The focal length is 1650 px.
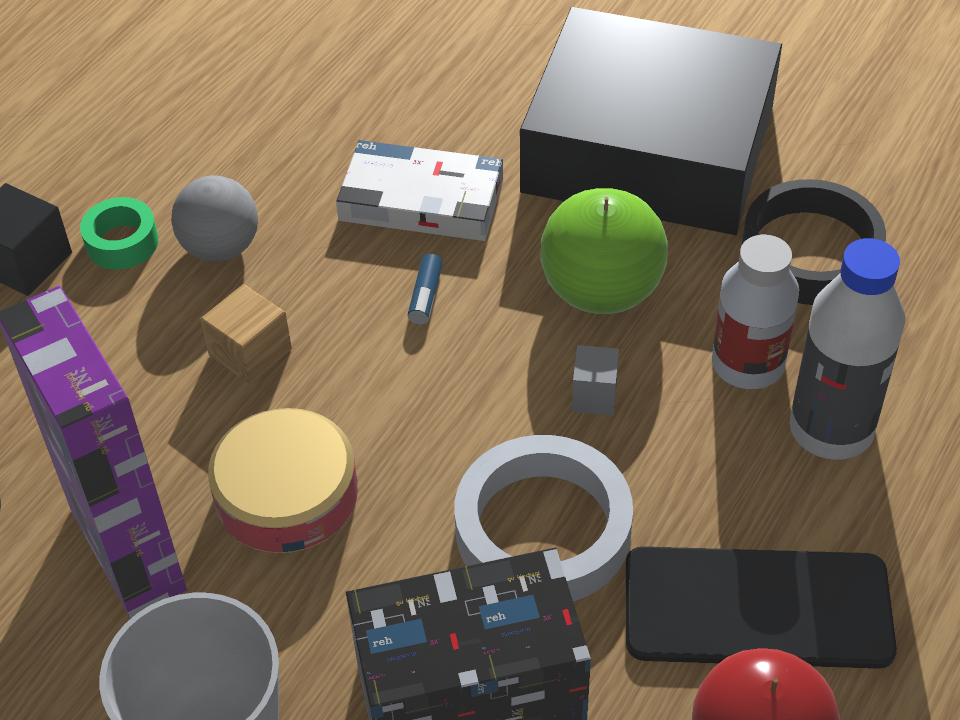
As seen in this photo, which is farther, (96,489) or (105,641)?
(105,641)

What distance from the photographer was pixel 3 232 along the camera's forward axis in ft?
3.494

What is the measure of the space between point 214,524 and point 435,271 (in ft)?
0.745

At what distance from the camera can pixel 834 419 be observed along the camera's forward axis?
37.91 inches

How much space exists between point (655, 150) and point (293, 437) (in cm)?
30.9

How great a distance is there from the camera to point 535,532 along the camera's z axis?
37.96 inches

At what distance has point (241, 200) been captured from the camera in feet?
3.527

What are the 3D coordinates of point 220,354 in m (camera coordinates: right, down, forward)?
(-0.163, -0.003, 1.040)

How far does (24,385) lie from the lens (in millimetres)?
879

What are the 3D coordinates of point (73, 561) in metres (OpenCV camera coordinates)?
(-0.236, 0.117, 0.959)

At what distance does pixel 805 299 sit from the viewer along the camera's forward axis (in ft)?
3.501

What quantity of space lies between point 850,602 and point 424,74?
521 mm

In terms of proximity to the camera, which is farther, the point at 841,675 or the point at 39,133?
the point at 39,133

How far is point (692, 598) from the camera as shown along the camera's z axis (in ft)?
3.032

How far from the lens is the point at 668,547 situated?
947 millimetres

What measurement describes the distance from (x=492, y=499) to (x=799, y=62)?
1.474 ft
